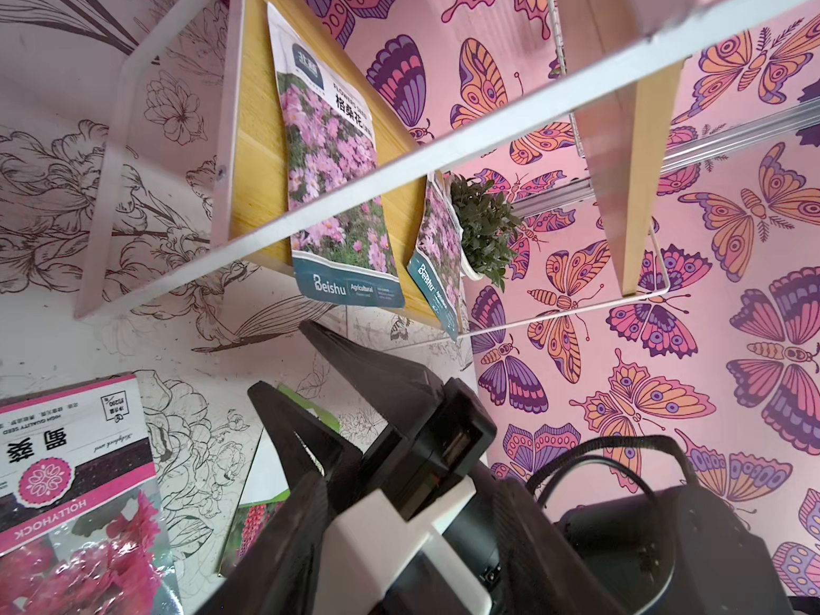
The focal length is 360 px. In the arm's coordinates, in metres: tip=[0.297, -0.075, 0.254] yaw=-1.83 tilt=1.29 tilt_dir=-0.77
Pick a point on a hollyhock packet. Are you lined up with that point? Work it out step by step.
Hollyhock packet: pixel (45, 533)
Where the gripper would land, going straight down: (364, 497)
Offset right in the image ~ 0.007 m, ignoring height (the point only appears left of the landing spot because of the viewpoint)
Offset up in the image ~ -0.013 m
Image right, in the arm's axes = (cos(yaw), sin(yaw)) = (cos(-1.83), sin(-1.83)) = (-0.256, -0.967)
Image up, in the arm's axes = (-sin(yaw), cos(yaw)) = (0.967, -0.256)
Move = offset right * image right + offset up * image up = 0.007 * (-0.256, -0.967) + (-0.013) * (0.967, -0.256) = (-0.014, -0.003) m
Target = tip + move = (0.297, -0.075) + (-0.014, -0.003) = (0.283, -0.078) m
Distance to move = sqrt((-0.014)**2 + (-0.003)**2) = 0.014 m
Lined up (within 0.02 m)? 0.014 < 0.02, so yes
